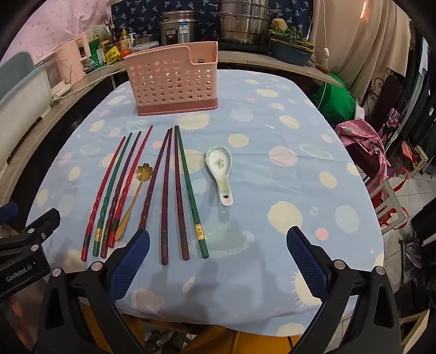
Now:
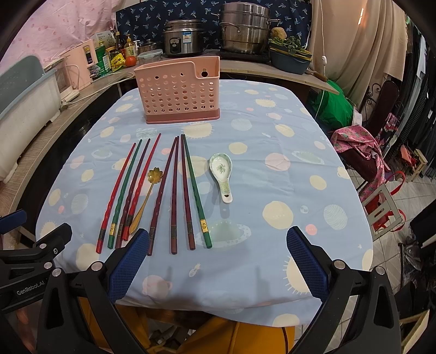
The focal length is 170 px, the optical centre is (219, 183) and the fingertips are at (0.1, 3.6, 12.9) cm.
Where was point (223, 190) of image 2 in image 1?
[221, 190]
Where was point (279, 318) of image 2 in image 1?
[284, 327]
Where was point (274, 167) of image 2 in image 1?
[280, 163]
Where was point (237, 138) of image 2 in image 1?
[237, 129]
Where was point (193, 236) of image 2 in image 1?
[187, 244]
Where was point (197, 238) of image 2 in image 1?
[192, 247]
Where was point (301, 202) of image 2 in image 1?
[310, 203]
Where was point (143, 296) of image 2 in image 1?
[133, 310]
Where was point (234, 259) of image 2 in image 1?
[234, 270]
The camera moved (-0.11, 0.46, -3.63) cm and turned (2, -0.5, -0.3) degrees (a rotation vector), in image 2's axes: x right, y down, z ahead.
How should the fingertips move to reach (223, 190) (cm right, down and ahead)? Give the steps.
Same point in image 1: (221, 190)
Lens distortion: small
With the camera's turn undone = (221, 190) rotated by (-2, 0.5, 0.3) degrees = (222, 196)
Shift in y = 196 - 190 = 6 px, too small to triangulate
Depth by eye ≈ 24.9 cm
Right of the camera = (x - centre x) · depth / focal length = (223 - 219) · 24.9 / 170 = 0.6 cm
Down from the camera = (y - centre y) · depth / focal length = (190 - 183) · 24.9 / 170 = 1.0 cm
From the fingertips = (right, down, depth) - fingertips = (0.6, 1.0, 24.9) - (0.1, 3.6, 12.9) = (0.5, -2.6, 12.0) cm
Between the fingers? no
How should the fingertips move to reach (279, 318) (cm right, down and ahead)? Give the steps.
Same point in image 1: (284, 327)
Lens distortion: too large to triangulate
Depth by eye ≈ 16.8 cm
Right of the camera ≈ 8.5 cm
Down from the camera ≈ 19.0 cm
From the fingertips = (right, down, depth) - fingertips = (8.5, 19.0, 16.8) - (0.1, 3.6, 12.9) = (8.4, 15.4, 3.9) cm
Between the fingers? no
